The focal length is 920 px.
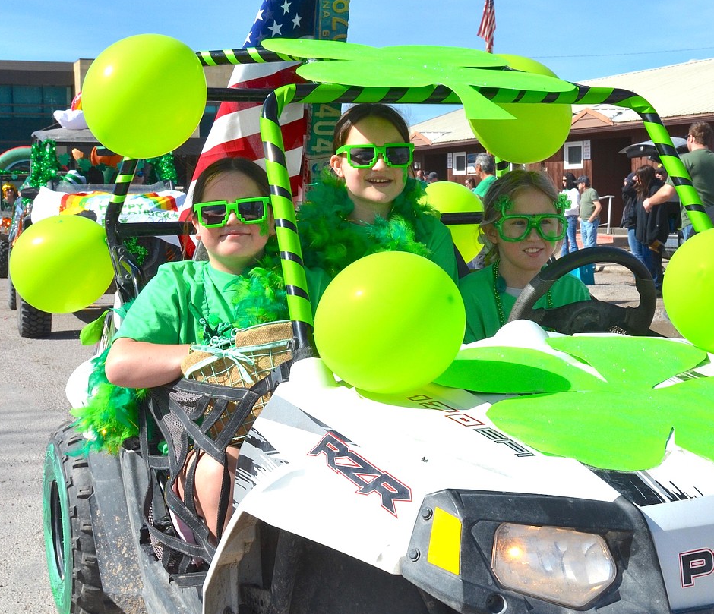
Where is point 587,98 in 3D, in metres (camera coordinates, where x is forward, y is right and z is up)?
(2.68, 0.68, 0.61)

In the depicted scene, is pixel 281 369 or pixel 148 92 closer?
pixel 281 369

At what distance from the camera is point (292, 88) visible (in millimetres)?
2353

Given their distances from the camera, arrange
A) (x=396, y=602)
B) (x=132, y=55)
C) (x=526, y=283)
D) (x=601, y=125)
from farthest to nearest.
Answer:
(x=601, y=125) → (x=526, y=283) → (x=132, y=55) → (x=396, y=602)

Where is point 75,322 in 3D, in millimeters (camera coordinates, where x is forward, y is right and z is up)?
(10414, -3176, -179)

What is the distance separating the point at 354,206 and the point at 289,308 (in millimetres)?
788

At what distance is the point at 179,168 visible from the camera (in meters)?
11.8

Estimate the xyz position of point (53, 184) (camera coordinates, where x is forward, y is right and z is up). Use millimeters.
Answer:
(10985, -3622, 1470)

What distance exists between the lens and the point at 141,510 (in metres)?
2.66

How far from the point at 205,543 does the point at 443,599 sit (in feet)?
3.11

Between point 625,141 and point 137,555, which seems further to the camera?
point 625,141

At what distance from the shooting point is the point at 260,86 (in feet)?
11.5

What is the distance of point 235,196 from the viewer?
2608 mm

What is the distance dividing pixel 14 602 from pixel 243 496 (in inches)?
74.8

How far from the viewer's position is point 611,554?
1.54m

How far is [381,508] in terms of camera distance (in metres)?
1.62

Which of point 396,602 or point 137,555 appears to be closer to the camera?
point 396,602

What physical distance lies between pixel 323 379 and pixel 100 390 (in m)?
1.07

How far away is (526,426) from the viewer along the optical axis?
1805 mm

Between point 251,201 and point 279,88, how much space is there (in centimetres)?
32

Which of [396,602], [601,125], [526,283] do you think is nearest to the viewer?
[396,602]

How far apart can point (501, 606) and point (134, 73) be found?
1641 mm

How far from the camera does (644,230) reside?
8.82 meters
